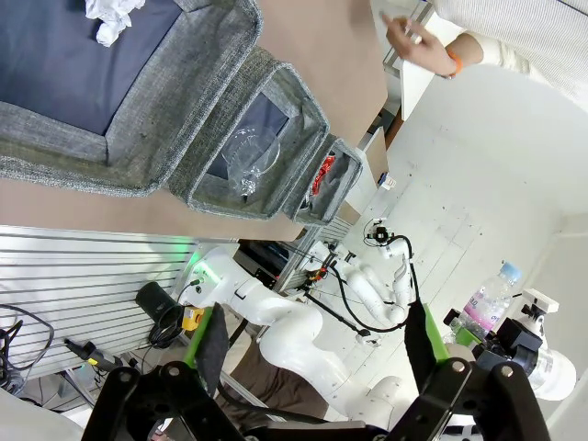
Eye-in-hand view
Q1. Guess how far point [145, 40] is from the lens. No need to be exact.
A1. Roughly 11 in

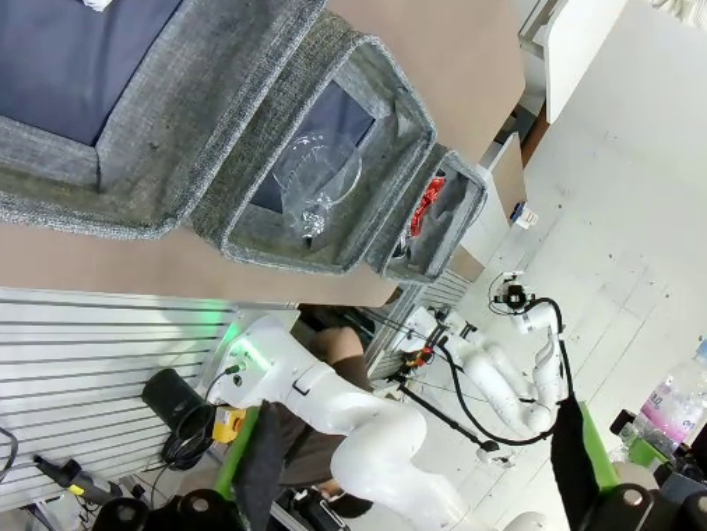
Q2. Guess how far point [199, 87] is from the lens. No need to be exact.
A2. Roughly 13 in

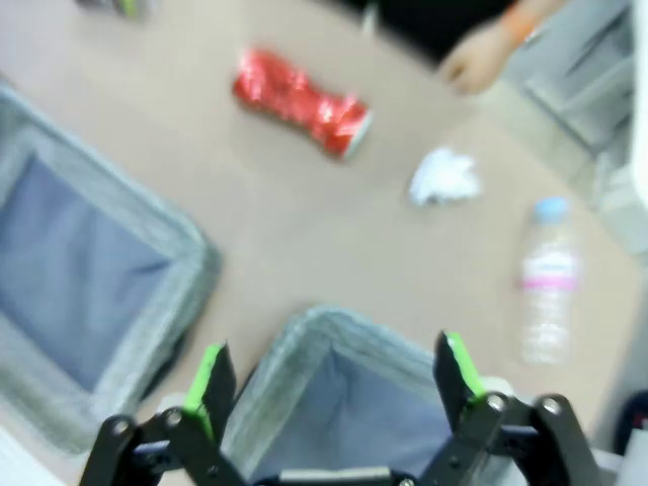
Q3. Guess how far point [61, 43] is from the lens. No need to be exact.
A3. Roughly 13 in

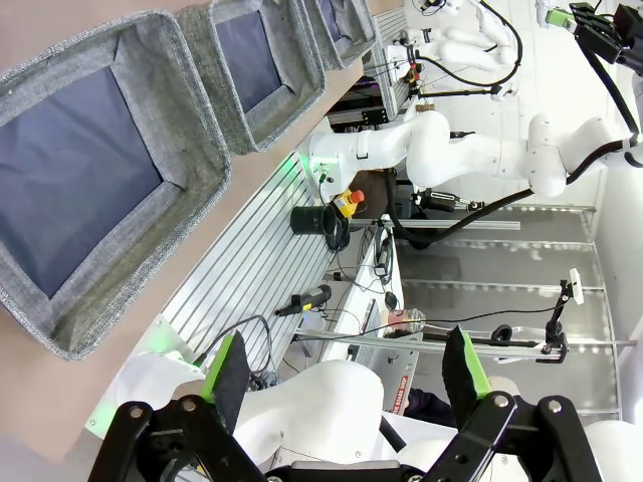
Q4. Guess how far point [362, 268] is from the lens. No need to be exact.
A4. Roughly 47 in

